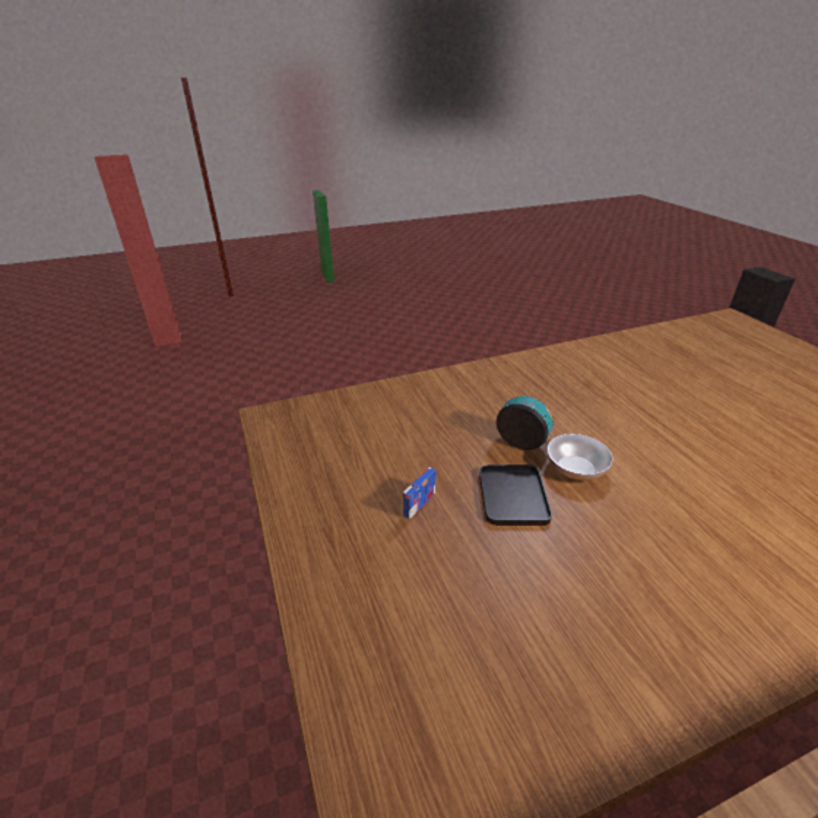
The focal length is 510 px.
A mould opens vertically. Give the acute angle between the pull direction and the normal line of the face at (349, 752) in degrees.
0

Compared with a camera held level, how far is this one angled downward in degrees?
35

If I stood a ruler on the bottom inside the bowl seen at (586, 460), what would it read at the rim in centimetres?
2.8

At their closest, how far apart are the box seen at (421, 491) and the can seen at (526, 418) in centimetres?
15.5

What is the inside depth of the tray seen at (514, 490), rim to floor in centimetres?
0.9

